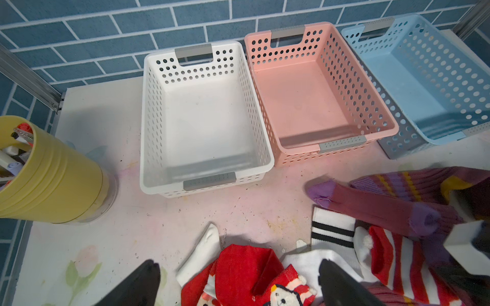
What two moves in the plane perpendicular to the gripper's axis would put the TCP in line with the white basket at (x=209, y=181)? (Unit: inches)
You'd move 1.8 in left and 2.1 in down.
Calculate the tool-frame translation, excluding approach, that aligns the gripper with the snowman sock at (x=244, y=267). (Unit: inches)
Shift 0.3 in right and 6.2 in down.
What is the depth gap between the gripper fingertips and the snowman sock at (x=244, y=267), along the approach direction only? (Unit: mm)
The snowman sock at (x=244, y=267): 102 mm.
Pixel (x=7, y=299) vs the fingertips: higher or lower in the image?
Pixel (x=7, y=299) is lower in the image.
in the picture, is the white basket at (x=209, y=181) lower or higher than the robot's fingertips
The white basket at (x=209, y=181) is higher in the picture.
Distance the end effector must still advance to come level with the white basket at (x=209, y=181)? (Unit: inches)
About 6.3 in.
